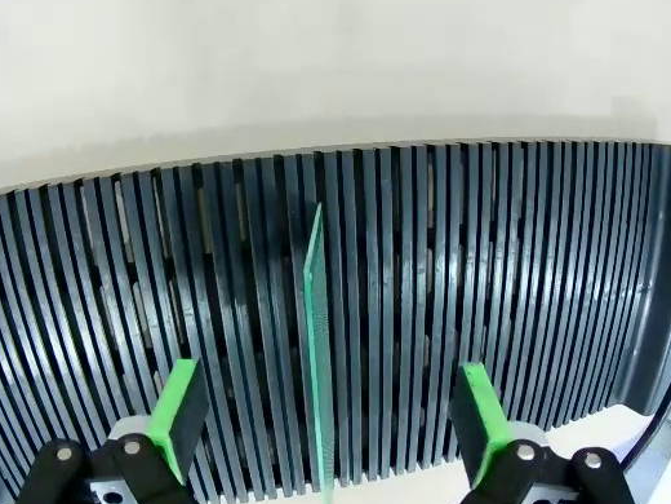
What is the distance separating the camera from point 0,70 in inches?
6.04

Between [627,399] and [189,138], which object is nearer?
[189,138]

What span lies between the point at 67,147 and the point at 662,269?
1.073 feet

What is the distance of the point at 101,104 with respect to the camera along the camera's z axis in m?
0.171

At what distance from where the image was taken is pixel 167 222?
176mm

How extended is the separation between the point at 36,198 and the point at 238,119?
0.296ft

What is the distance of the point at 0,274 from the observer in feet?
0.539

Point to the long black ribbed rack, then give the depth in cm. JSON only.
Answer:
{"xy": [489, 272], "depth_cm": 21.5}

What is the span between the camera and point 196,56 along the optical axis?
0.572ft

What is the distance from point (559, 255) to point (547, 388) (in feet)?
0.279

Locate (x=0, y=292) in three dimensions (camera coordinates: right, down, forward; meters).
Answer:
(-0.146, 0.019, 0.164)

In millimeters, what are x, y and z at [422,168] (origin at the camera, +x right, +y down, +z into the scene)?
(37, -35, 189)

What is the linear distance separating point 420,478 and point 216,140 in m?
0.238

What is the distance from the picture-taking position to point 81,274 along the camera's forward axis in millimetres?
169

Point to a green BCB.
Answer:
(319, 349)

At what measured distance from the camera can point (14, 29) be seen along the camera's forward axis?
15.0 centimetres

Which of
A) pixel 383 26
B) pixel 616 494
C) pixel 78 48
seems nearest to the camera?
pixel 616 494

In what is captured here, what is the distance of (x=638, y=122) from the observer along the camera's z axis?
23.5cm

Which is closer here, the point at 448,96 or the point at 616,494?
the point at 616,494
